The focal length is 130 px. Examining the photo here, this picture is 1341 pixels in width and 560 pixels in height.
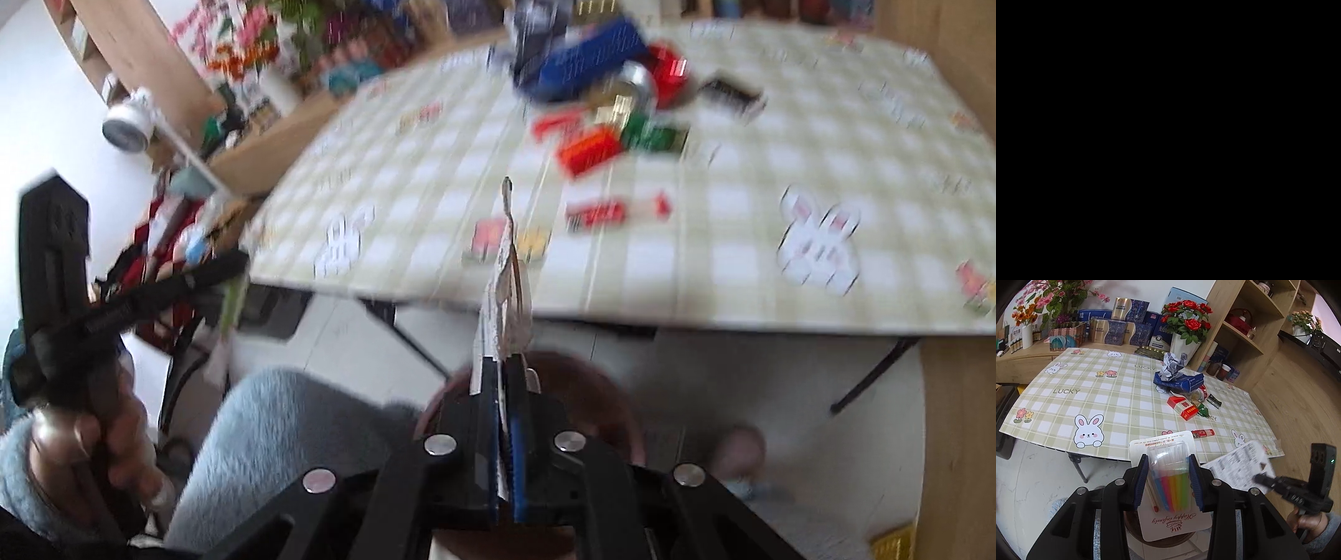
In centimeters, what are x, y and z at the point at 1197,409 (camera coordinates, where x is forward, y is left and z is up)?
(41.6, -9.4, 4.4)

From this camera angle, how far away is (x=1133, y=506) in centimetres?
6.0

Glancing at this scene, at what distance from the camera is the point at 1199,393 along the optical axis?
0.449 meters

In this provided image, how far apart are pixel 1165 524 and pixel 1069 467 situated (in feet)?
2.443

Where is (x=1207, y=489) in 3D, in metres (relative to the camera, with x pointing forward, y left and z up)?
(0.072, -0.025, -0.041)

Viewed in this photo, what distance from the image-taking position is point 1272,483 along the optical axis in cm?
15.4

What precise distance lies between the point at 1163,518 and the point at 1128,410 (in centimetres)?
29.0

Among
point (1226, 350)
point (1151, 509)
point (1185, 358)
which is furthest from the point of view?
point (1226, 350)

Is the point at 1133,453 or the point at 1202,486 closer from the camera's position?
the point at 1202,486

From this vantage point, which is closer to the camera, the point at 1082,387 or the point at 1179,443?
the point at 1179,443

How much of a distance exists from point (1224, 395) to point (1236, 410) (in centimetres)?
10.4

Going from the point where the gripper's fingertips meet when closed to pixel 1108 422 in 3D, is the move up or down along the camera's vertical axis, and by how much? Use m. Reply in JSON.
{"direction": "up", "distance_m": 0.037}

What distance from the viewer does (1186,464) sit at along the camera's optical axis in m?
0.128

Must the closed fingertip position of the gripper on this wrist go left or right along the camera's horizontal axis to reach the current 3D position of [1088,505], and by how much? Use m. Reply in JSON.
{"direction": "left", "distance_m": 0.045}

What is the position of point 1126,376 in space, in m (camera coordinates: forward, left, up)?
(0.448, 0.150, 0.173)

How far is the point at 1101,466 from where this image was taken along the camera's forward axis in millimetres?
666

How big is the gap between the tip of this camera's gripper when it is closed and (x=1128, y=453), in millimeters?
161

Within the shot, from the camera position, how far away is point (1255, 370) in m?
0.764

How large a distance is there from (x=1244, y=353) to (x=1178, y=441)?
3.562 feet

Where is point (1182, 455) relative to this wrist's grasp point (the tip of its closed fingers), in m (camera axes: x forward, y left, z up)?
(0.003, -0.016, 0.002)

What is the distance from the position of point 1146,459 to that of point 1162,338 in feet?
3.093

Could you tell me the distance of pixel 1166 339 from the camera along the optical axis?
81.5cm

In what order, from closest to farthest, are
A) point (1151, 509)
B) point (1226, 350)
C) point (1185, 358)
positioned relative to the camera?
point (1151, 509), point (1185, 358), point (1226, 350)

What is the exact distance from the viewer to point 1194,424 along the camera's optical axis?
400 millimetres

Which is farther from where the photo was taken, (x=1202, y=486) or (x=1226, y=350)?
(x=1226, y=350)

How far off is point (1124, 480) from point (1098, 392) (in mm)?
349

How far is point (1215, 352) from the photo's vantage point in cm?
91.9
